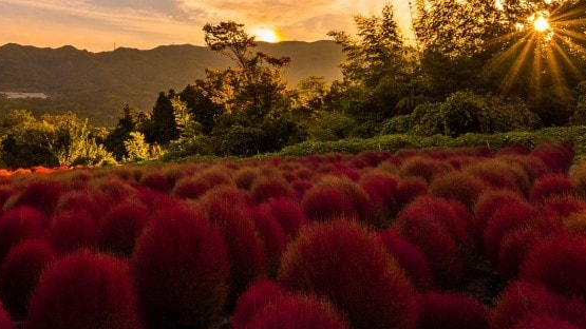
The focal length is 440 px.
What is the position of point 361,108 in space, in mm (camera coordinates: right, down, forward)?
(4064, -3347, 25724)

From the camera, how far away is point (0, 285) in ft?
5.31

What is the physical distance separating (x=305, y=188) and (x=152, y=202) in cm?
137

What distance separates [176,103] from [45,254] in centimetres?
3844

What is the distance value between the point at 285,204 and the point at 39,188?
2.15m

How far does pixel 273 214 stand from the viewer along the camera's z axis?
7.62ft

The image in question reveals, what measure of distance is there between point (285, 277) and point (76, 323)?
1.72ft

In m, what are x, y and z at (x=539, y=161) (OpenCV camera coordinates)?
(2.79, -0.03, 4.92)

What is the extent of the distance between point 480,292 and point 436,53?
24.2 m

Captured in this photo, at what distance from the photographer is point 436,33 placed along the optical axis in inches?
1032

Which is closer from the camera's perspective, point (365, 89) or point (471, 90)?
point (471, 90)

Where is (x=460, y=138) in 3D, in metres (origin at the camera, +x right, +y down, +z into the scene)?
(5.87, -0.91, 15.19)

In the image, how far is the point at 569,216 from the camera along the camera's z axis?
1.67 metres

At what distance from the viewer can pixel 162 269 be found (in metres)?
1.46

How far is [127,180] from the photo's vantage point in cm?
526

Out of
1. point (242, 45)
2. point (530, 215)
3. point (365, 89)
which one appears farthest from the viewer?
point (242, 45)

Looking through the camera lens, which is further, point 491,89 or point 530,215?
point 491,89

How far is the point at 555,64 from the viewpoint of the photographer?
25578mm

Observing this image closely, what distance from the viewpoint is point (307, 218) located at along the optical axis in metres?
2.43

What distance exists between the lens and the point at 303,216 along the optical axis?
2.28 m

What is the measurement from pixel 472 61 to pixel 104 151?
21.6m

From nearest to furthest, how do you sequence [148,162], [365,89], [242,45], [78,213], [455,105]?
[78,213] < [455,105] < [148,162] < [365,89] < [242,45]

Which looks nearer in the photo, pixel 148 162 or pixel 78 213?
pixel 78 213
